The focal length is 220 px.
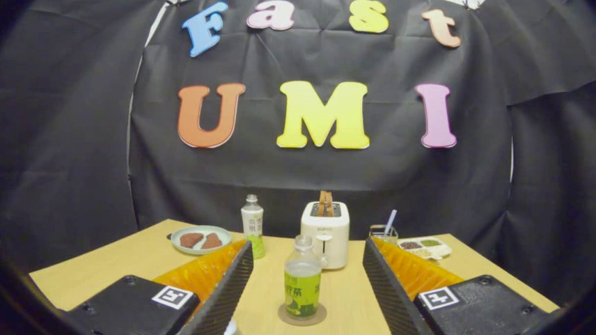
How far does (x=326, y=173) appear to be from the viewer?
0.808 metres

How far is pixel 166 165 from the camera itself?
33.97 inches

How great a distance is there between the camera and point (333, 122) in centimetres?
80.9

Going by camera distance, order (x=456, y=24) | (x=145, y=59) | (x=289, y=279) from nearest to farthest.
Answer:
(x=289, y=279), (x=456, y=24), (x=145, y=59)

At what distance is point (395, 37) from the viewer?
2.522ft

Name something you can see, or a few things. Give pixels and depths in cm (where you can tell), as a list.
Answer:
- wooden table (90, 274)
- round pale plate (200, 239): 66.2 cm

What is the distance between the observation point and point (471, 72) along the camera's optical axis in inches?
26.60

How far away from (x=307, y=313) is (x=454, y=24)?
1.403 metres

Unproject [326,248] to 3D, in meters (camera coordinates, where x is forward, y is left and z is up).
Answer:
(0.538, -0.069, -0.241)

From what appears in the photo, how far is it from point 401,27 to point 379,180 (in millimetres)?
815

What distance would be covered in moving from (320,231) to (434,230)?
22.25 inches

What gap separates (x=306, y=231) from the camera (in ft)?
1.805

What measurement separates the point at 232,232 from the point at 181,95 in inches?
27.77

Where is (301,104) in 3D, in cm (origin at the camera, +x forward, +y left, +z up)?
(81.9, -1.3, 27.1)

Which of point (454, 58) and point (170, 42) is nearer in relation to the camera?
point (454, 58)

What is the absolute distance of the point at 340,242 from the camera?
539 millimetres

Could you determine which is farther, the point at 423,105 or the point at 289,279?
the point at 423,105

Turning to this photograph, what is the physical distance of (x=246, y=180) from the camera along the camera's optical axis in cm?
83.6
